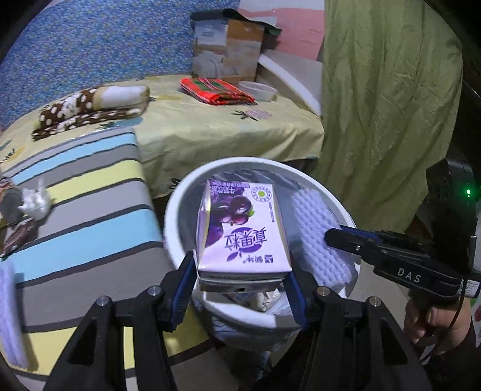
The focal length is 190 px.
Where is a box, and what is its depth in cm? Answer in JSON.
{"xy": [241, 251], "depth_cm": 9.4}
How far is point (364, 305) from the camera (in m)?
0.06
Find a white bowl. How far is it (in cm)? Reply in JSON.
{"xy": [216, 303], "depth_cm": 13.0}
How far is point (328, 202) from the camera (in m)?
0.26
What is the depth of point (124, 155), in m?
0.24
